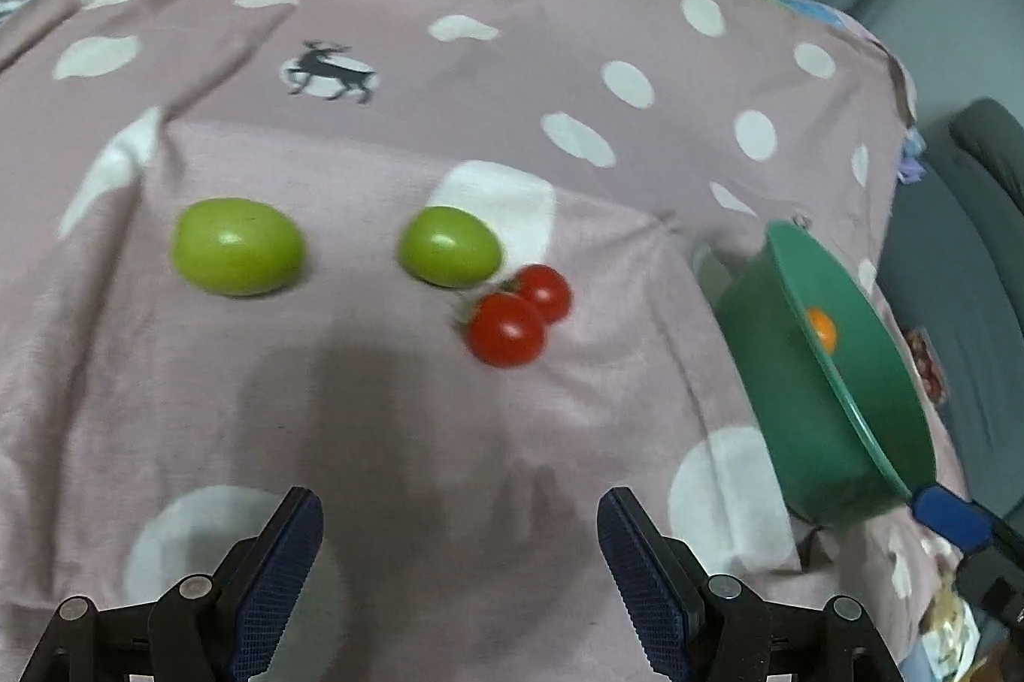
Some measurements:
The camera is separated from the green bowl located at 840,422 by 15 cm.
The small red tomato located at 506,330 has a width of 3 cm.
Comparing the polka-dot sheet located at 343,43 and the small red tomato located at 506,330, the smaller distance from the camera belongs to the small red tomato.
